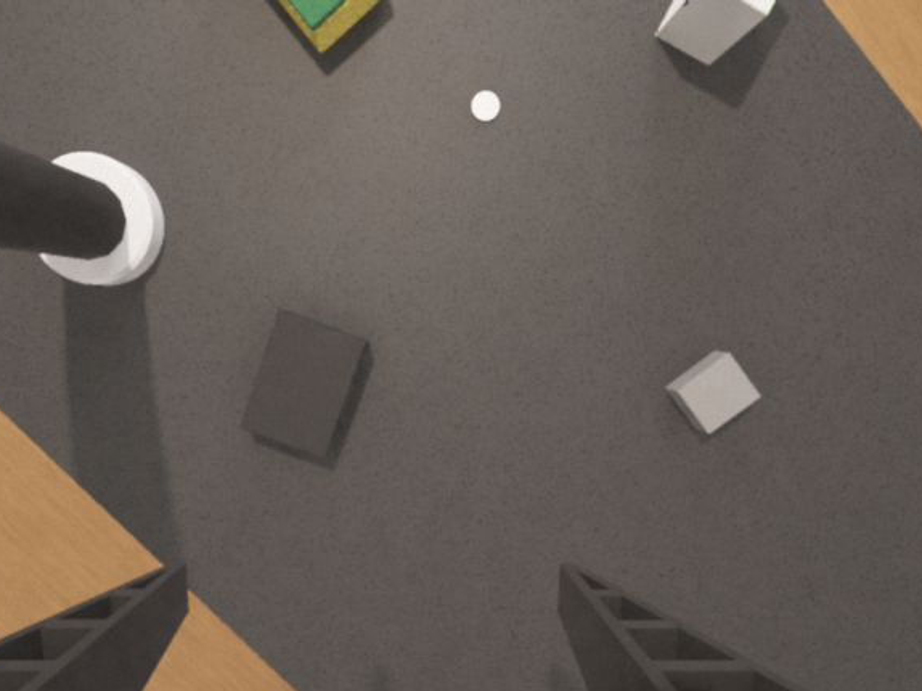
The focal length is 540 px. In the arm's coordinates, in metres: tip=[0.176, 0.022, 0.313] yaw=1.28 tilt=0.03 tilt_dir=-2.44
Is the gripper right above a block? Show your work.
Block: at (712, 391)
Where the gripper would land: (405, 410)
Offset right in the image ≈ 0.221 m
Offset up in the image ≈ 0.021 m
Image right, in the arm's axes = (cos(yaw), sin(yaw)) = (cos(1.28), sin(1.28)) = (0.287, 0.958)
Image up, in the arm's axes = (-sin(yaw), cos(yaw)) = (-0.958, 0.287)
Move = offset right · image right + offset up · image up = 0.221 · (0.287, 0.958) + 0.021 · (-0.958, 0.287) = (0.043, 0.218) m
New position = tip + move = (0.176, 0.022) + (0.043, 0.218) = (0.219, 0.240) m
Distance to move = √(0.043² + 0.218²) = 0.222 m
Lined up (within 0.02 m)? 0.222 ≥ 0.02, so no
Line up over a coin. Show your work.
Coin: at (485, 106)
Where the gripper would land: (405, 410)
Offset right in the image ≈ 0.056 m
Offset up in the image ≈ 0.219 m
Image right, in the arm's axes = (cos(yaw), sin(yaw)) = (cos(1.28), sin(1.28)) = (0.287, 0.958)
Image up, in the arm's axes = (-sin(yaw), cos(yaw)) = (-0.958, 0.287)
Move = offset right · image right + offset up · image up = 0.056 · (0.287, 0.958) + 0.219 · (-0.958, 0.287) = (-0.194, 0.117) m
New position = tip + move = (0.176, 0.022) + (-0.194, 0.117) = (-0.018, 0.139) m
Distance to move = √((-0.194)² + 0.117²) = 0.227 m
Already lined up (within 0.02 m)? 0.227 ≥ 0.02, so no
